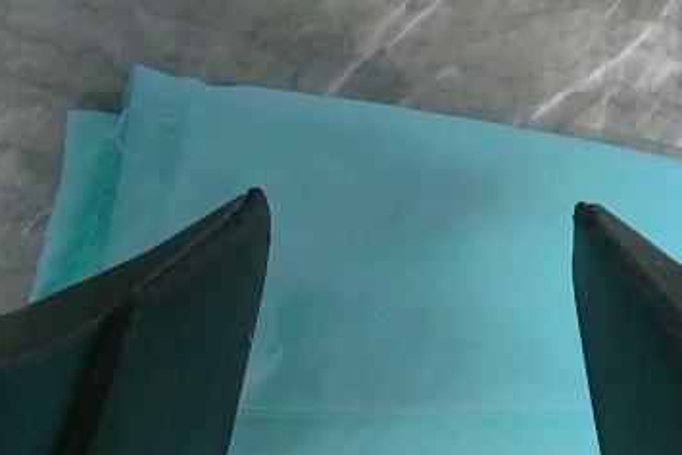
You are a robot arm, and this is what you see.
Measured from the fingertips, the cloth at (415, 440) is 10.3 centimetres away.
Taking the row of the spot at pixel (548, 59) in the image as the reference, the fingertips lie below it.
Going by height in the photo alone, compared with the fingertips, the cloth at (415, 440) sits lower.
